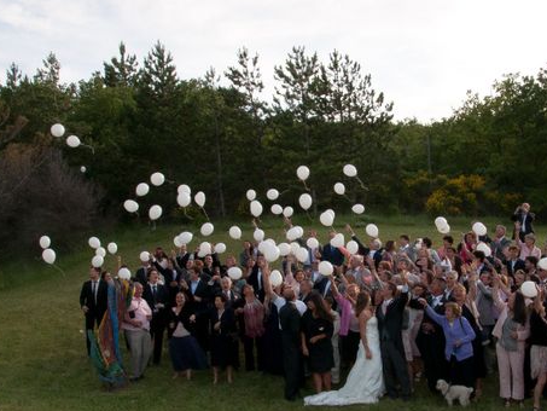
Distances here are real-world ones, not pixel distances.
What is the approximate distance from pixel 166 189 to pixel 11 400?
28.2 meters

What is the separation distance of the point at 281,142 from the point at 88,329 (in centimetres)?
2422

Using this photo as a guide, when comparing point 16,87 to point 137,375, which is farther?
point 16,87

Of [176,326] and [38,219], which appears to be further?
[38,219]

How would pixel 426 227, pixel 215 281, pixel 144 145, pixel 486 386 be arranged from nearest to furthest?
pixel 486 386, pixel 215 281, pixel 426 227, pixel 144 145

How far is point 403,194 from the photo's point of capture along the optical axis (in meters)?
46.7

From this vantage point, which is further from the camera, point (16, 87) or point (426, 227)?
point (16, 87)

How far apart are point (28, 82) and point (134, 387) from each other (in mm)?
36965

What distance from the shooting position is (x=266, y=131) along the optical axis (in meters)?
38.3

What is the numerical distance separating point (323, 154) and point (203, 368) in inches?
943

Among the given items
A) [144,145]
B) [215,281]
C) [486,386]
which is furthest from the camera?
[144,145]

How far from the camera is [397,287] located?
36.0 ft

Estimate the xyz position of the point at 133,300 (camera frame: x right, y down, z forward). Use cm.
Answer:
(-258, 175, 1276)

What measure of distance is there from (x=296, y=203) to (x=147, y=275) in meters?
26.0

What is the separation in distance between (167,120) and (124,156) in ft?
11.7

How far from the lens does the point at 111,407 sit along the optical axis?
11055mm

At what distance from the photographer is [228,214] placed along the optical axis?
131 ft

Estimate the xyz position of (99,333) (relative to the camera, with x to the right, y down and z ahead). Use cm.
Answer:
(-318, 233, 1262)

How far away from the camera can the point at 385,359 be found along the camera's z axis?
35.7ft

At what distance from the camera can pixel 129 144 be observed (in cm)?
4050

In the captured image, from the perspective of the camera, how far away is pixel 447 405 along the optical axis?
33.9 feet

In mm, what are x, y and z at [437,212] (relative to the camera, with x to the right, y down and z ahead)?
(9761, 398, 41261)

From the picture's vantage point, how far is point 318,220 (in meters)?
35.3
